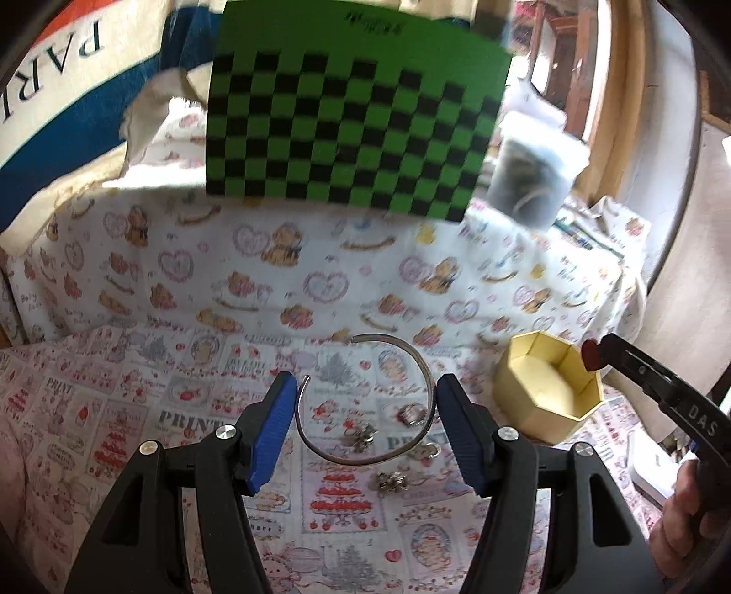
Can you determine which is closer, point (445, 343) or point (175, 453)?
point (175, 453)

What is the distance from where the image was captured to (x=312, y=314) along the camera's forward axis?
0.802ft

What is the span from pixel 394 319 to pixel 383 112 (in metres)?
0.178

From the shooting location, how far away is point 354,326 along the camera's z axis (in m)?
0.261

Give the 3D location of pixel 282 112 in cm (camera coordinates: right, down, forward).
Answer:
(-4.4, -10.5, 12.2)

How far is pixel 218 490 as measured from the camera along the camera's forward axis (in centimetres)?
5.0

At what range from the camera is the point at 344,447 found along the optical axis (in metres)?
0.184

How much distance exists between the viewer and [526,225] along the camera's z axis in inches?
9.01

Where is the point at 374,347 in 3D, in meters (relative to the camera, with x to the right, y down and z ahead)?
(0.011, 0.041, 0.268)

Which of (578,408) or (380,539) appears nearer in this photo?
(380,539)

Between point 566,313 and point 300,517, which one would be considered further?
point 566,313

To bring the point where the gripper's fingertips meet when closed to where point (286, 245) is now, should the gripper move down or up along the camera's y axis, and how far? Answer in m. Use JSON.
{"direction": "up", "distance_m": 0.079}

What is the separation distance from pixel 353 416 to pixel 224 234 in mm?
170

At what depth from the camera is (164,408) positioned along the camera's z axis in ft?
0.537

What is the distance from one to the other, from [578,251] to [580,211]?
159 millimetres

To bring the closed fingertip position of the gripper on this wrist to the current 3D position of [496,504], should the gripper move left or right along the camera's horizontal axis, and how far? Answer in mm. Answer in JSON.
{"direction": "right", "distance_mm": 33}

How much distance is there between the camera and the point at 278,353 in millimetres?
237

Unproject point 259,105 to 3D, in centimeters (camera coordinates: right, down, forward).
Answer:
(-5.6, -10.9, 11.7)

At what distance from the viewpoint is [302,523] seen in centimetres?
13.1

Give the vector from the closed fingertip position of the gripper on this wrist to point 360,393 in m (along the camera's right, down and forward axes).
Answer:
(-0.002, 0.039, 0.095)

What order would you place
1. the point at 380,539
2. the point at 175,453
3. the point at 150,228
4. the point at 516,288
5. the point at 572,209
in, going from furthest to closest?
the point at 572,209 → the point at 516,288 → the point at 150,228 → the point at 380,539 → the point at 175,453

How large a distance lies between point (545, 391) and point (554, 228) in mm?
192

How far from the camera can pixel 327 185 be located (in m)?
0.156

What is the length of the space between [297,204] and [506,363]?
226 millimetres

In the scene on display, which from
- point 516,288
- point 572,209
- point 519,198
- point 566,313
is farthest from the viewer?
point 572,209

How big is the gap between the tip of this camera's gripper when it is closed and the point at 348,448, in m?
0.087

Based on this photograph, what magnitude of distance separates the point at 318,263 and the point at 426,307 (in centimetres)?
10.6
